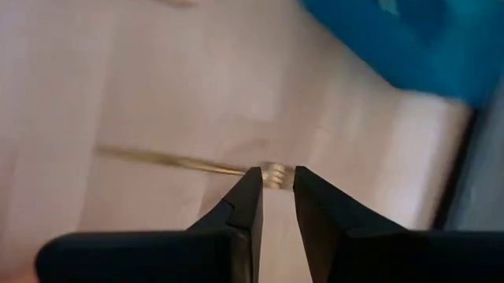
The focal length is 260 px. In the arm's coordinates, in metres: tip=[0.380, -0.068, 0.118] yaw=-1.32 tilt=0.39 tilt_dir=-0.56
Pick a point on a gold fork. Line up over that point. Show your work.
Gold fork: pixel (174, 160)
Spot straight below the gripper: (222, 148)
Gap right in the picture ≈ -0.042 m
Gap up in the picture ≈ -0.009 m
Picture right, in the arm's axes = (cos(yaw), sin(yaw)) = (cos(-1.32), sin(-1.32)) = (0.248, -0.969)
Picture up, in the arm's axes = (-sin(yaw), cos(yaw)) = (0.969, 0.248)
Move = gap right × picture right + gap up × picture up = -0.042 × (0.248, -0.969) + (-0.009) × (0.969, 0.248) = (-0.019, 0.038) m
Target = tip + move = (0.380, -0.068) + (-0.019, 0.038) = (0.361, -0.030) m
Distance to move = √((-0.019)² + 0.038²) = 0.042 m
Already lined up (within 0.02 m)? 0.042 ≥ 0.02, so no
